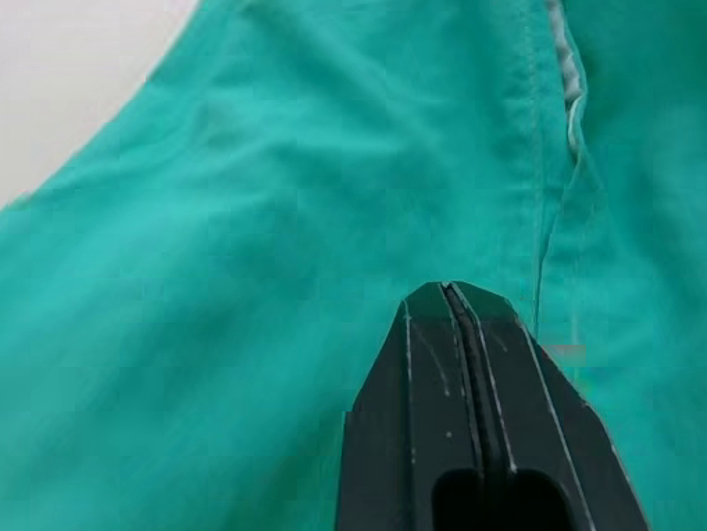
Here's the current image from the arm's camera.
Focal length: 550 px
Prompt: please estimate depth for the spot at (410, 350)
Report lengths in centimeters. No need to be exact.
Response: 7 cm

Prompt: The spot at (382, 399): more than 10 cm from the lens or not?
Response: No

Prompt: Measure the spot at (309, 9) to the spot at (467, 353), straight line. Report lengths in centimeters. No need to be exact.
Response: 12 cm

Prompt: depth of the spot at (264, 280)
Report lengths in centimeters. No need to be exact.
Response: 10 cm

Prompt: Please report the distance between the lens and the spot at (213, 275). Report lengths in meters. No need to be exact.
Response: 0.10 m

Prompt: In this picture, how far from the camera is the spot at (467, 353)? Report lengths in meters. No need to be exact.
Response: 0.07 m

